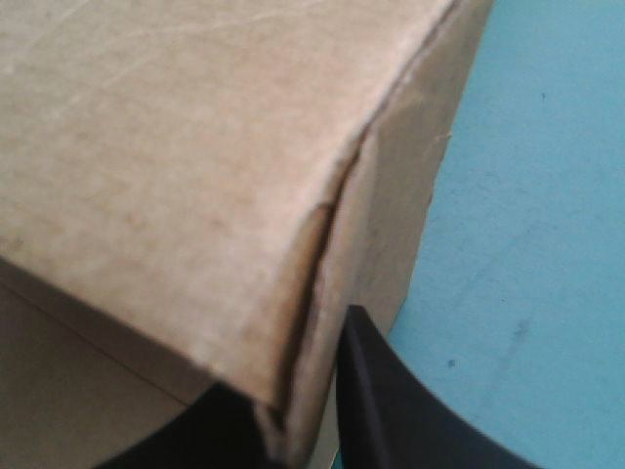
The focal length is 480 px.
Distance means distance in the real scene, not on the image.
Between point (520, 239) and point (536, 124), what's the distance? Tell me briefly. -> My estimate is 8 centimetres.
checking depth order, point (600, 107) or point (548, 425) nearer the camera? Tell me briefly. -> Closer: point (548, 425)
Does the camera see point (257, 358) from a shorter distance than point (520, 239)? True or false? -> true
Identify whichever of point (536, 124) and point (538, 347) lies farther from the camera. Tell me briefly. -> Point (536, 124) lies farther out.
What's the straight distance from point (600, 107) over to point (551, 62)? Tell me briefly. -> Estimated: 4 centimetres.
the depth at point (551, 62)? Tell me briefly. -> It's 31 centimetres away.
